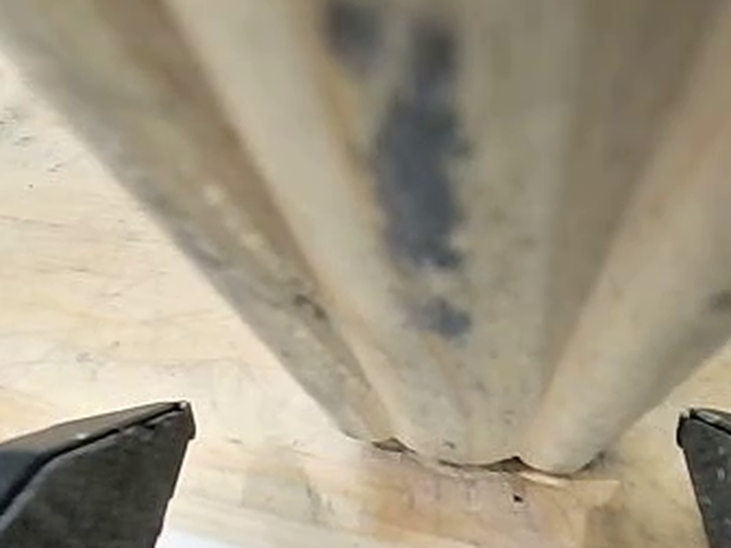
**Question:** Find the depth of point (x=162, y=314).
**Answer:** about 14.4 cm

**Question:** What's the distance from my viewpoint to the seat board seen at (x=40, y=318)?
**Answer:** about 15.1 cm

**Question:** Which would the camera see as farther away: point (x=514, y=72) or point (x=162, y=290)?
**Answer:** point (x=162, y=290)

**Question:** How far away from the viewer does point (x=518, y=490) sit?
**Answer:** about 10.3 cm

